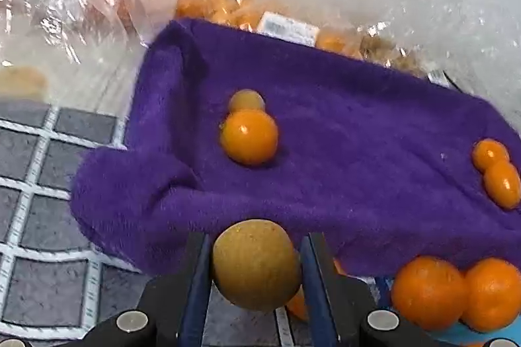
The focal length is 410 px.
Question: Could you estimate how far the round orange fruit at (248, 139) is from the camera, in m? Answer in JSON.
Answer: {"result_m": 0.23}

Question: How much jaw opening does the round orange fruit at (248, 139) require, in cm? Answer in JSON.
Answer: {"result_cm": 3}

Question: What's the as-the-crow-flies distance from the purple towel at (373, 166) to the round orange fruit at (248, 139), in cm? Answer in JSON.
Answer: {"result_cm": 10}

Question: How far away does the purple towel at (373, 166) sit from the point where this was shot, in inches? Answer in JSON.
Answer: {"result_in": 11}

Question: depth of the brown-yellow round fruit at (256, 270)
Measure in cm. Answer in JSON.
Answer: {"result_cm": 10}

